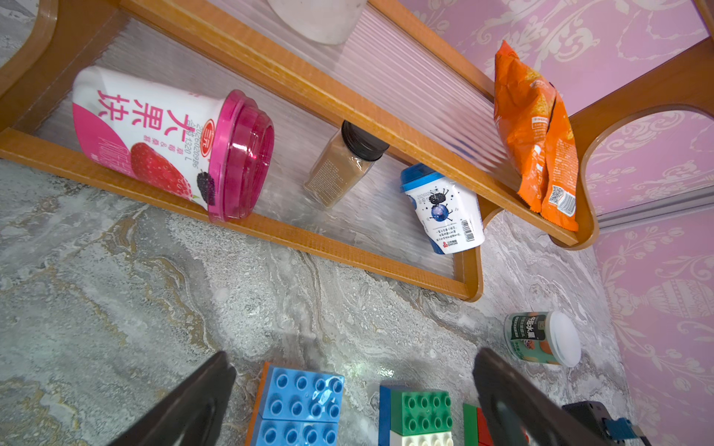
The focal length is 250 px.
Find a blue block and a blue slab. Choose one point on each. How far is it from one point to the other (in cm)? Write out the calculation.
Blue block: at (301, 395), depth: about 19.9 cm
Blue slab: at (385, 389), depth: about 26.5 cm
Difference in the image plane: about 8.4 cm
Depth difference = 26.5 - 19.9 = 6.6 cm
Distance = sqrt(difference in the image plane^2 + depth difference^2) = sqrt(8.4^2 + 6.6^2) = 10.7 cm
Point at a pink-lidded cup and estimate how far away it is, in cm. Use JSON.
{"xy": [192, 143], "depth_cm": 16.8}
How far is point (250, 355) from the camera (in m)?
0.224
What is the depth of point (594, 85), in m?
0.423
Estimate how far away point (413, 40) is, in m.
0.229
